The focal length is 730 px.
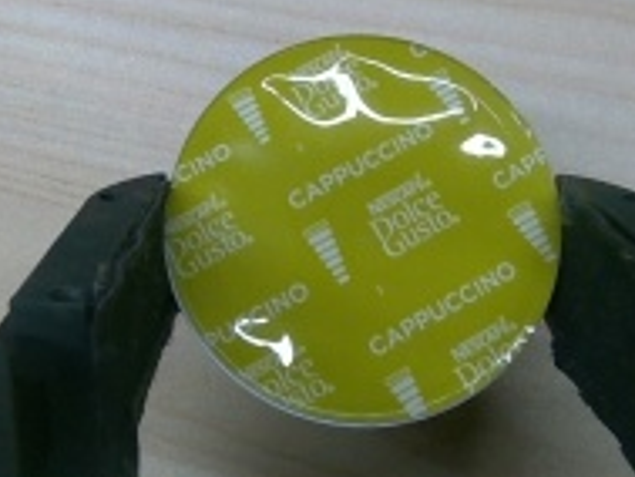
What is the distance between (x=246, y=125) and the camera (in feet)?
0.277

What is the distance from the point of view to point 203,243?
3.32 inches

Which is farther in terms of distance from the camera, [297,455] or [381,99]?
[297,455]

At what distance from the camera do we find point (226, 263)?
8.4 cm

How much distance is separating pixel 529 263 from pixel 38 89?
106 mm

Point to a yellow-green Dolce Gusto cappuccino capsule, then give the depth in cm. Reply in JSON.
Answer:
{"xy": [357, 230], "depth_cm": 8.3}

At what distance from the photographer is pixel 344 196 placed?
0.083 metres

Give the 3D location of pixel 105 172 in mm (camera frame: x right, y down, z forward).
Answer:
(-41, -13, 139)

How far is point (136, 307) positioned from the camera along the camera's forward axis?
0.076m

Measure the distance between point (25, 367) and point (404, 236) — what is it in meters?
0.042

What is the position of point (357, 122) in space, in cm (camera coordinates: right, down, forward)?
(0.5, -1.3, 8.4)

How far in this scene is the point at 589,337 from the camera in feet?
0.279

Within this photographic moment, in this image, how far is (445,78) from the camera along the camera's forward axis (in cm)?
8.4

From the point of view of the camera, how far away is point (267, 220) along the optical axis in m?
0.084

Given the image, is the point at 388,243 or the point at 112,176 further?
the point at 112,176

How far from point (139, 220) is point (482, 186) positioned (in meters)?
0.039

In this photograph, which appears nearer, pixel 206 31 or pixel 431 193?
pixel 431 193
